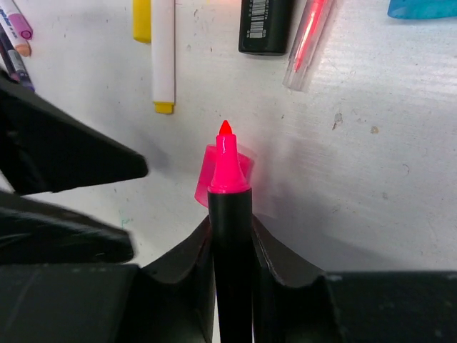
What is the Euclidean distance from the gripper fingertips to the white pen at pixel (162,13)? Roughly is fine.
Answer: 124 mm
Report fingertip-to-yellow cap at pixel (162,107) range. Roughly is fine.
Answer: 77 mm
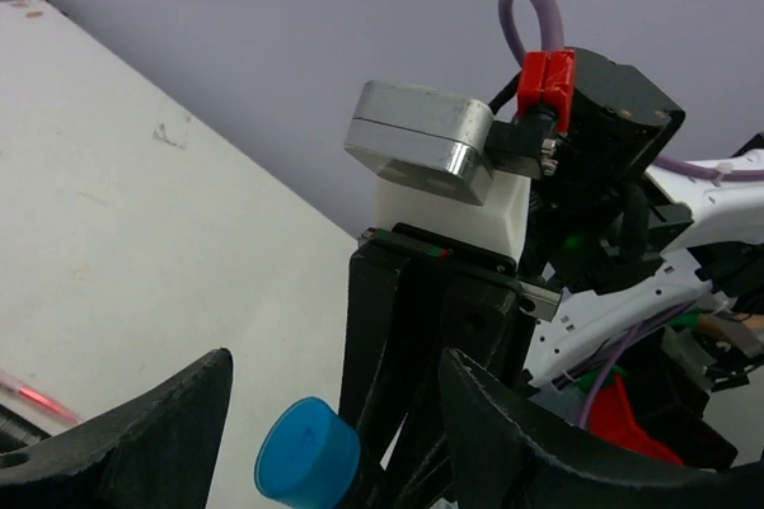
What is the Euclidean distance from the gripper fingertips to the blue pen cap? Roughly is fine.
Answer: 36 mm
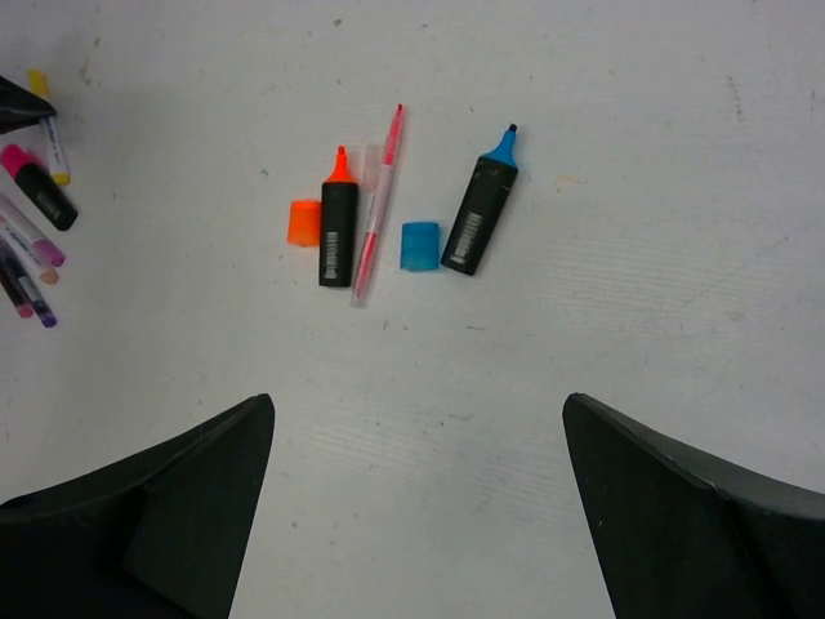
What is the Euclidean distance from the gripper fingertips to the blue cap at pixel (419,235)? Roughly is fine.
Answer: 198 mm
